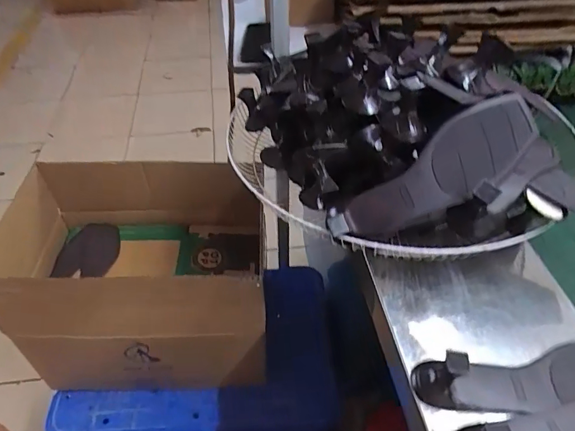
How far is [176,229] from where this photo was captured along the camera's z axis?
95.4 cm

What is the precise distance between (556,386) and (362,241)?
0.205 m

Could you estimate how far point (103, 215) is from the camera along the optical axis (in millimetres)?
931

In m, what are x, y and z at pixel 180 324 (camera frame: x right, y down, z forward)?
(-0.174, 0.177, 0.708)

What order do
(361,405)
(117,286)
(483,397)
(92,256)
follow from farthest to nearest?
(361,405) > (92,256) > (117,286) > (483,397)

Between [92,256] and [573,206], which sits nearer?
[573,206]

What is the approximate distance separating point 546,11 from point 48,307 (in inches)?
38.52

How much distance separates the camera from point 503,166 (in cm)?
43.3

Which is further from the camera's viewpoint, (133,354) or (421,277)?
(133,354)

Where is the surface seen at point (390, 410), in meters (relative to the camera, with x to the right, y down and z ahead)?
(0.248, 0.468, 1.062)

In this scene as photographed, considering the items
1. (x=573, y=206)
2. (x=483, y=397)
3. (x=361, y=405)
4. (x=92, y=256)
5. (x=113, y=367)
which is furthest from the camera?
(x=361, y=405)

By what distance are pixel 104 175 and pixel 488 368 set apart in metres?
0.752

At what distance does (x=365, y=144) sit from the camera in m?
0.456

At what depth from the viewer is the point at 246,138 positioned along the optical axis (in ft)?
2.057

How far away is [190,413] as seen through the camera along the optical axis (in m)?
0.858

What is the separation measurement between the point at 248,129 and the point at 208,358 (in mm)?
426

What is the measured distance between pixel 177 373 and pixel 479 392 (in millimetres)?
601

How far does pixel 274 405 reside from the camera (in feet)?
2.925

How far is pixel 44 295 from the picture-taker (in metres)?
0.658

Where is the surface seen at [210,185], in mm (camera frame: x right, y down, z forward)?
(-155, -61, 877)

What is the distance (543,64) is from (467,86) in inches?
18.83

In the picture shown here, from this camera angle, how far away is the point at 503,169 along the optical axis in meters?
0.432

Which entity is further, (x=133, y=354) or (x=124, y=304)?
(x=133, y=354)
